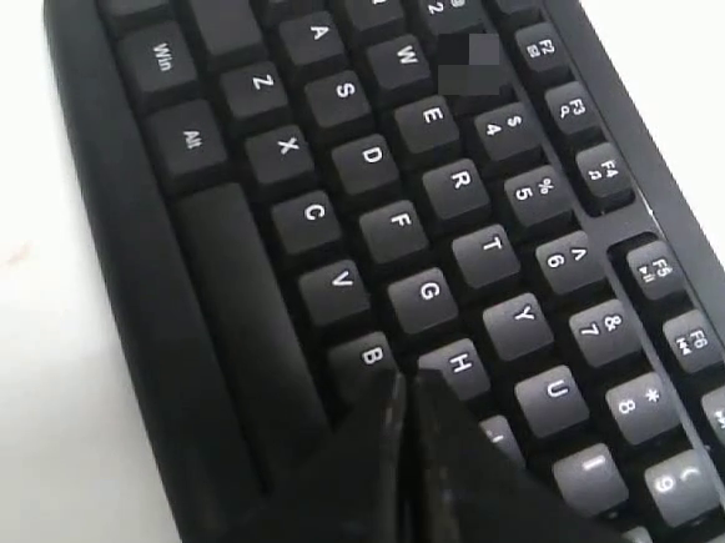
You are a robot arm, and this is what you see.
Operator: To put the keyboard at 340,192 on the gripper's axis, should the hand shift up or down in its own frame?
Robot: up
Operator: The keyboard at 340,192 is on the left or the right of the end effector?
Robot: left
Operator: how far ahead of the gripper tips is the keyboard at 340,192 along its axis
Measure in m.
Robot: 0.051
